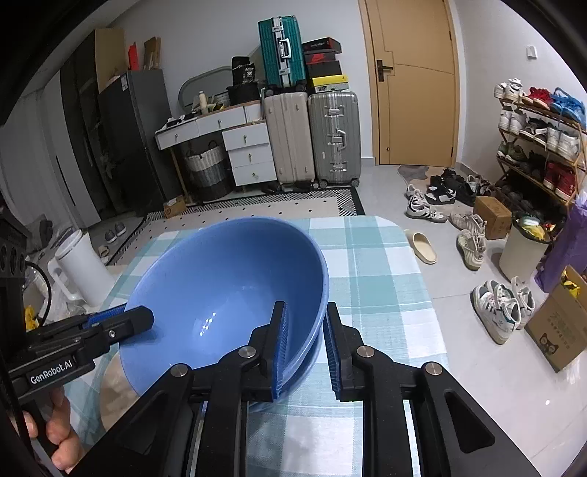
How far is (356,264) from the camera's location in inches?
17.17

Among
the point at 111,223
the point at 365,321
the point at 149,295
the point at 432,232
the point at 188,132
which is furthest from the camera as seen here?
the point at 111,223

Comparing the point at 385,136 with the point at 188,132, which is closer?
the point at 188,132

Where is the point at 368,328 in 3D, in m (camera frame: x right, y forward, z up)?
(0.101, 0.325, -0.116)

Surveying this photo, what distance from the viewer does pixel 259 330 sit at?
92 millimetres

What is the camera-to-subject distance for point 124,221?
2100mm

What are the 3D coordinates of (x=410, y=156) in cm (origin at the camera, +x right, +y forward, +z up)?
(122.3, 219.0, 111.8)

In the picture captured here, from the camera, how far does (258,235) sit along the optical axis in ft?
0.648

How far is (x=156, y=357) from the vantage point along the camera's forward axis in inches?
5.95

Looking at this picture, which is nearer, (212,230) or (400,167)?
(212,230)

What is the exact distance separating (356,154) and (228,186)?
1246mm

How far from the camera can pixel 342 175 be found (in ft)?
5.955

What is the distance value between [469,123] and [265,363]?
9.701 ft

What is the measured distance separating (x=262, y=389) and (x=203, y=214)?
2.013 m

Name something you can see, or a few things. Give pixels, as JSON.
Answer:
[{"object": "white jug", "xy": [81, 264]}]

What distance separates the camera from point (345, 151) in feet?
5.491

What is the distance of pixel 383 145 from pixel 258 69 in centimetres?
151.5

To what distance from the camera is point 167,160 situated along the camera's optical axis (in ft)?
6.199
